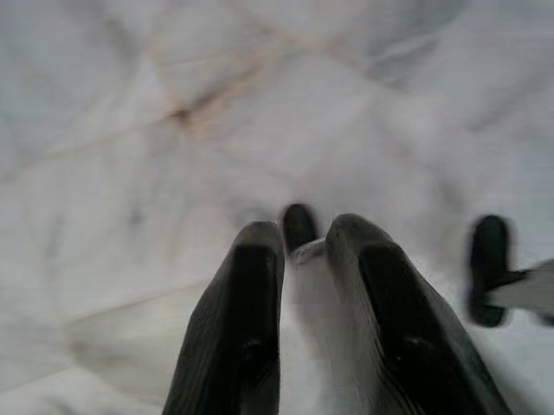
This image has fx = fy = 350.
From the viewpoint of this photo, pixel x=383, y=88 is 65.0 cm away.
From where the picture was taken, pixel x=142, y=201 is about 68.5 cm away.
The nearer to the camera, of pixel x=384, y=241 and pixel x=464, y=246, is pixel x=384, y=241.
